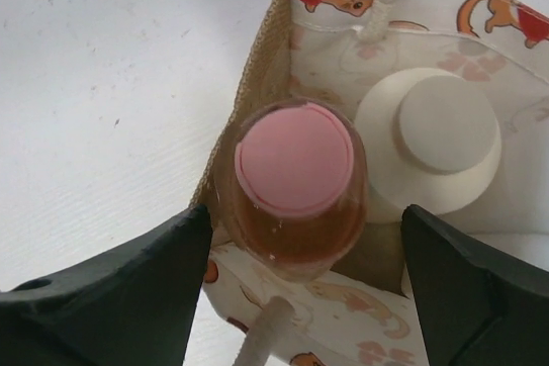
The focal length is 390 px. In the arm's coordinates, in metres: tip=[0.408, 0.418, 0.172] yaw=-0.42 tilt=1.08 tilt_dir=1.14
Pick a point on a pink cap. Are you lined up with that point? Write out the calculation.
Pink cap: pixel (293, 173)
Going straight down, the gripper lands at: (306, 212)
Gap right in the picture: about -0.004 m
Gap up in the picture: about 0.006 m
Picture right, in the arm's axes = (cos(yaw), sin(yaw)) = (cos(-0.42), sin(-0.42)) = (0.913, -0.408)
Picture up, in the arm's axes = (-sin(yaw), cos(yaw)) = (0.408, 0.913)
Move = gap right * picture right + gap up * picture up = -0.004 * (0.913, -0.408) + 0.006 * (0.408, 0.913) = (-0.001, 0.007) m
Goal = tip + move = (0.408, 0.418) + (-0.001, 0.007) = (0.407, 0.425) m
Length of the move = sqrt((-0.001)^2 + 0.007^2) = 0.007 m
Lined up (within 0.02 m)? 0.007 < 0.02, so yes
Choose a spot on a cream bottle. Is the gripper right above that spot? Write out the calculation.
Cream bottle: pixel (430, 138)
Going straight down, the gripper lands at: (306, 212)
Gap right in the picture: about 0.047 m
Gap up in the picture: about 0.027 m
Picture right, in the arm's axes = (cos(yaw), sin(yaw)) = (cos(-0.42), sin(-0.42)) = (0.913, -0.408)
Picture up, in the arm's axes = (-sin(yaw), cos(yaw)) = (0.408, 0.913)
Move = gap right * picture right + gap up * picture up = 0.047 * (0.913, -0.408) + 0.027 * (0.408, 0.913) = (0.054, 0.005) m
Goal = tip + move = (0.408, 0.418) + (0.054, 0.005) = (0.462, 0.423) m
Length of the move = sqrt(0.054^2 + 0.005^2) = 0.054 m
Lined up (within 0.02 m)? 0.054 >= 0.02, so no
